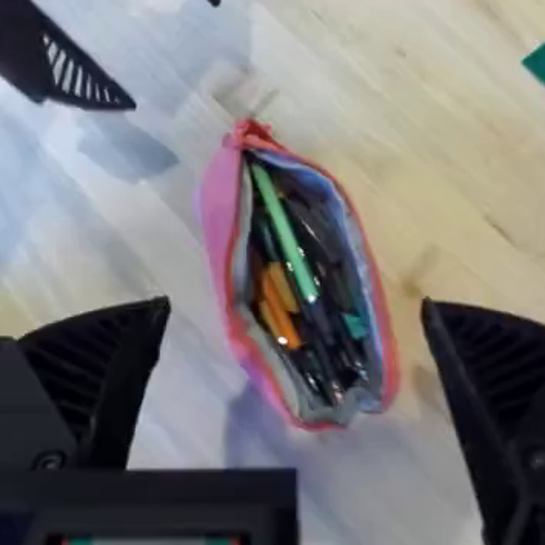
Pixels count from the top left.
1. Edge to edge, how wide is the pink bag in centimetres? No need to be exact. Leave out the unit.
10
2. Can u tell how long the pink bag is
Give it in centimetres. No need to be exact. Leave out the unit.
21
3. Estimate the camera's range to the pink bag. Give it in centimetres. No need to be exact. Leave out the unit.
38
